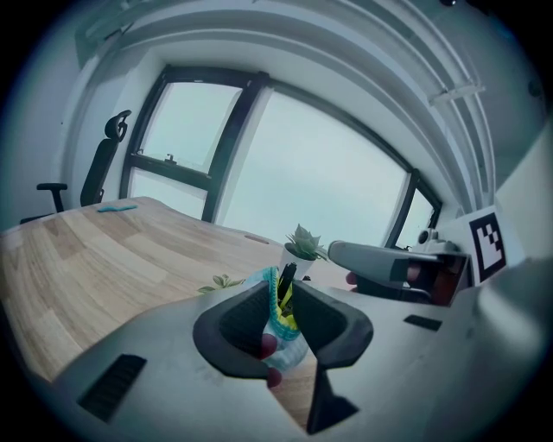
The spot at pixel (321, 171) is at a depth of 0.940m.
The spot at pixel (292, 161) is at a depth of 0.906m.
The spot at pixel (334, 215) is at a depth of 1.031m.
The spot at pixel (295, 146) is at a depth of 0.881m.
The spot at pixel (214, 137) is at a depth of 0.790m.
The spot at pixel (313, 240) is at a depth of 0.416m.
